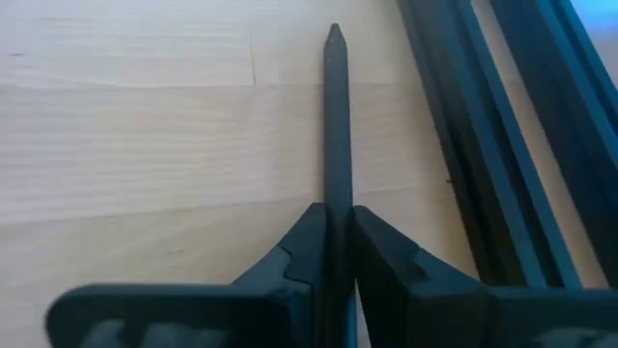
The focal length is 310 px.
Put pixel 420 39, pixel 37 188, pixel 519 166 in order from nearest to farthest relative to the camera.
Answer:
pixel 37 188
pixel 519 166
pixel 420 39

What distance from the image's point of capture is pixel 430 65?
0.428 feet

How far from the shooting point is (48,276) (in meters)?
0.08

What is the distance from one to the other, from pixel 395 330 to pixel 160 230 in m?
0.07

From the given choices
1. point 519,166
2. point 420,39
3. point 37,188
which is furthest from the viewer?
point 420,39

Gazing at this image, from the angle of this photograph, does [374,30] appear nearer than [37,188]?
No

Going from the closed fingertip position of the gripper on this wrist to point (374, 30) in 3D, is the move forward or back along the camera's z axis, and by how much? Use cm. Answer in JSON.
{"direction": "forward", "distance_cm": 2.5}

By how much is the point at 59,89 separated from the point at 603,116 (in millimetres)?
197

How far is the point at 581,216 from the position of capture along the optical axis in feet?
0.41

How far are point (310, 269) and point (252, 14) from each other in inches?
4.03

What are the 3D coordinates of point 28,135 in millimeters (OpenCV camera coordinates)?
(-83, -12, 93)

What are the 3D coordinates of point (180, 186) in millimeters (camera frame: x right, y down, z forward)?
(-39, 3, 96)

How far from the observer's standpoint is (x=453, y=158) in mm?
120

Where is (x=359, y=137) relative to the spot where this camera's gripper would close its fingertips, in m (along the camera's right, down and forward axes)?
(0.009, -0.032, 0.006)

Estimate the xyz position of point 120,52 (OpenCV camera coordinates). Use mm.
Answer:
(-64, -42, 107)

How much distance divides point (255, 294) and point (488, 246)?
3.96 inches

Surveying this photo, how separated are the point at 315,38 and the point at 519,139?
0.09 m

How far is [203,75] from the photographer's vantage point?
0.11m

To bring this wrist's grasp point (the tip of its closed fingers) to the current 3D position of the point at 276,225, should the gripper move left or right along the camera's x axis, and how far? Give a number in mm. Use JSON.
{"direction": "left", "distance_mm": 20}

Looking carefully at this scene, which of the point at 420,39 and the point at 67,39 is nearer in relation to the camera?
the point at 67,39

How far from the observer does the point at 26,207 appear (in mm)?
86

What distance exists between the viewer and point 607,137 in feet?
0.39

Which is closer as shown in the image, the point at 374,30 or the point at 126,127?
the point at 126,127

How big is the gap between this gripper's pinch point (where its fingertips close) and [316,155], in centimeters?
2.7

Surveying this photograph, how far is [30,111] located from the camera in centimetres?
9.5

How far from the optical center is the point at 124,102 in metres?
0.10
